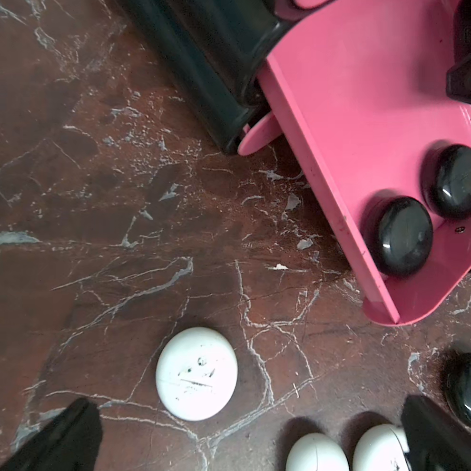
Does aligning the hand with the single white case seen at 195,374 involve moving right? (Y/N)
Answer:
N
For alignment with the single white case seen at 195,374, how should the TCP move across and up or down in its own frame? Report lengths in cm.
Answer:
Left: 3.3 cm / down: 6.9 cm
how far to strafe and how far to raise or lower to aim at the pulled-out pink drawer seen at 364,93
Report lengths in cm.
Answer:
Right: 7.3 cm / up: 6.8 cm
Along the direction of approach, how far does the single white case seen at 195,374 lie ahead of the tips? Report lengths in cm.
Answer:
About 7.0 cm
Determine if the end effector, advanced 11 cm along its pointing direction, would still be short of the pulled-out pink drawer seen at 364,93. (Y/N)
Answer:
Y
